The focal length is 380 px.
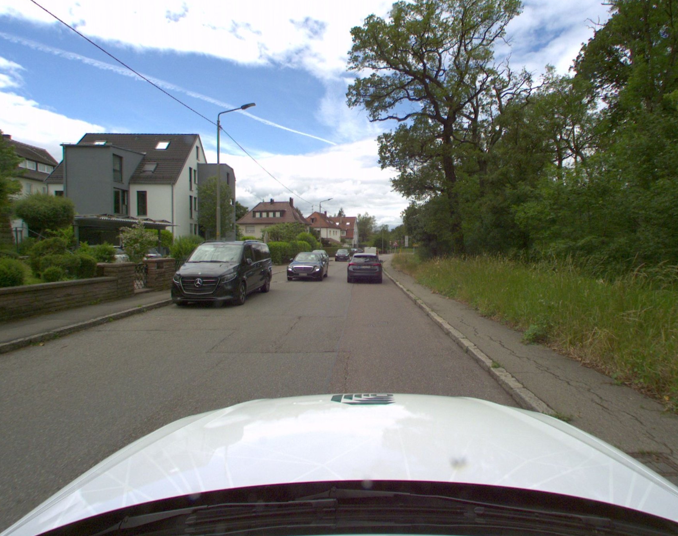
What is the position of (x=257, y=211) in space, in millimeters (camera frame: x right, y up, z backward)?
(-15898, 11092, -75462)

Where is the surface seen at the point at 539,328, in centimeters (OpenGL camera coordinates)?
(330, -98, -612)

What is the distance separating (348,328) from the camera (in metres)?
7.66

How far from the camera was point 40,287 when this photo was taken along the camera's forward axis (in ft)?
28.4

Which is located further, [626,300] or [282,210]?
[282,210]

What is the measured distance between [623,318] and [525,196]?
13.0 meters

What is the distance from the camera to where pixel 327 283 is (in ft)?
58.7

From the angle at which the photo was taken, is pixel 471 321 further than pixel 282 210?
No

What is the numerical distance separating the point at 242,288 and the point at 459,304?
20.2 feet

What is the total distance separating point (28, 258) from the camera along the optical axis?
10.6 metres

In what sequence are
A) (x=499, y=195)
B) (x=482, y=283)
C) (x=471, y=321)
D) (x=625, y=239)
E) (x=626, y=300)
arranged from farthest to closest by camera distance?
(x=499, y=195) → (x=625, y=239) → (x=482, y=283) → (x=471, y=321) → (x=626, y=300)

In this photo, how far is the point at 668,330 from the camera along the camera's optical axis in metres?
3.93

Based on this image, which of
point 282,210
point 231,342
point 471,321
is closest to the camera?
point 231,342

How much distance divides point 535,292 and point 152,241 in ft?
54.9

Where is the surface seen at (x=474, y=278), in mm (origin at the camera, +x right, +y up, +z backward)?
(3742, -278, -10268)

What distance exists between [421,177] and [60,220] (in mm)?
23169

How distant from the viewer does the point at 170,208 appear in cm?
3624

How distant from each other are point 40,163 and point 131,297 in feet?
142

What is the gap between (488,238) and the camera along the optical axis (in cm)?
2193

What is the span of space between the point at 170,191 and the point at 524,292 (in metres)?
35.3

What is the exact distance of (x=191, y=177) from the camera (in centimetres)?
4030

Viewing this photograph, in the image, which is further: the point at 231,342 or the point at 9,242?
the point at 9,242

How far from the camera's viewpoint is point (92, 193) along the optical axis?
109 ft
